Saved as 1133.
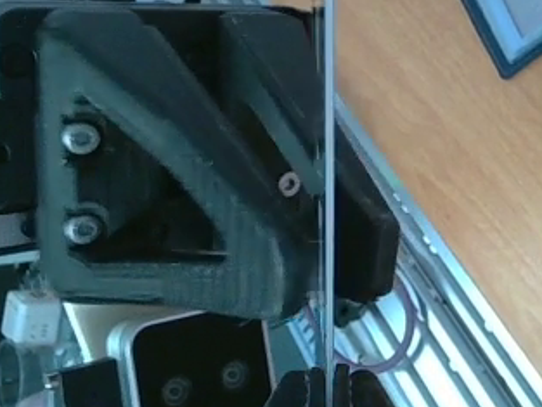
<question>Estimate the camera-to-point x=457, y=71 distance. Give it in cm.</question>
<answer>approx. 48.3cm</answer>
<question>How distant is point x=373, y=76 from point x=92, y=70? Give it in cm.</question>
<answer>approx. 43.6cm</answer>
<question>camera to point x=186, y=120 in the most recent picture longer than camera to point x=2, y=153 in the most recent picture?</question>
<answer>nope</answer>
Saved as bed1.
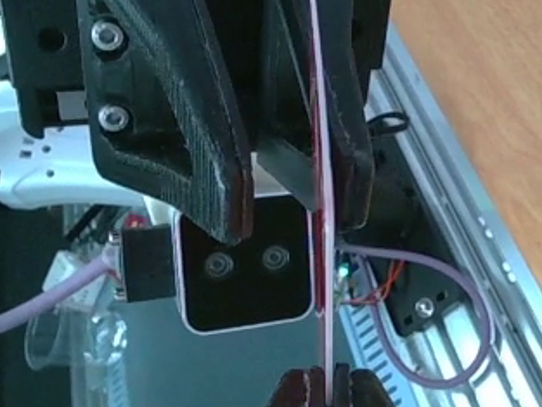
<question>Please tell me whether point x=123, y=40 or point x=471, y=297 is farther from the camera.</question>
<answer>point x=471, y=297</answer>
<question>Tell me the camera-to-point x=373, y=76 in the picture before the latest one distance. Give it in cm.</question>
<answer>approx. 54.6cm</answer>
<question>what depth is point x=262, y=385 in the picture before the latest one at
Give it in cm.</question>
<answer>approx. 21.0cm</answer>
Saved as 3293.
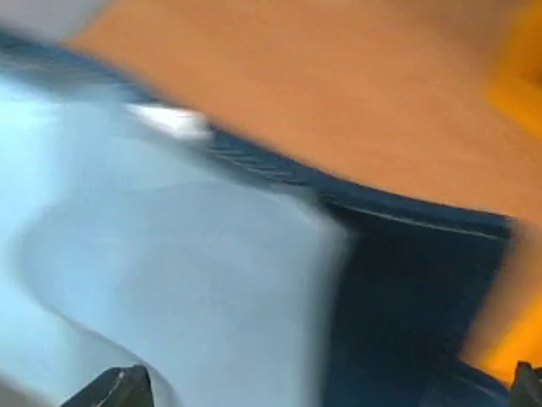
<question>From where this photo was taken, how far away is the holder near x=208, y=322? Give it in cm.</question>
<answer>approx. 13.4cm</answer>
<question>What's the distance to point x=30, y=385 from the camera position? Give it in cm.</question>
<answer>approx. 17.7cm</answer>
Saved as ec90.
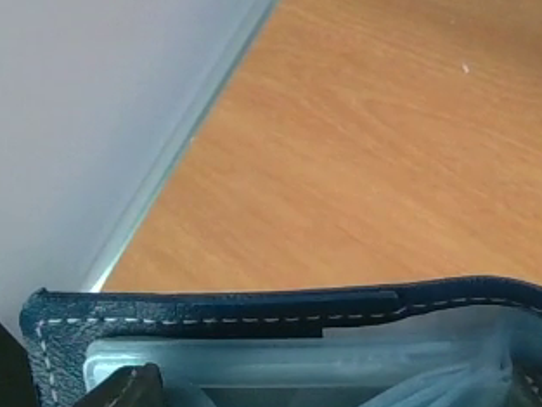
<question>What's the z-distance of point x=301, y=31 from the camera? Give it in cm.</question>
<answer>approx. 58.1cm</answer>
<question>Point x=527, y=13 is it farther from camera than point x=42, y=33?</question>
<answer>nope</answer>
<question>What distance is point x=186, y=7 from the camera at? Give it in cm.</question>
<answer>approx. 63.3cm</answer>
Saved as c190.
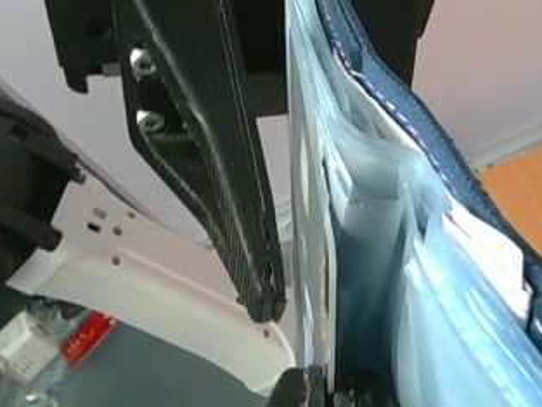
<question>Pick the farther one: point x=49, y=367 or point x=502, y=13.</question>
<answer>point x=49, y=367</answer>
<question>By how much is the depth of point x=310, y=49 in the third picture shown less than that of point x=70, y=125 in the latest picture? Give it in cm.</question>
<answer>17.1cm</answer>
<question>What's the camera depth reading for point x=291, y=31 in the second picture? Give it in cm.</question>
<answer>approx. 14.7cm</answer>
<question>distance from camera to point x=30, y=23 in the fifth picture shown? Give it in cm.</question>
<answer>approx. 66.3cm</answer>
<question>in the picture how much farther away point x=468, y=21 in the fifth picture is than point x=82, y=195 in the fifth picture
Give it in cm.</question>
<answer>approx. 24.3cm</answer>
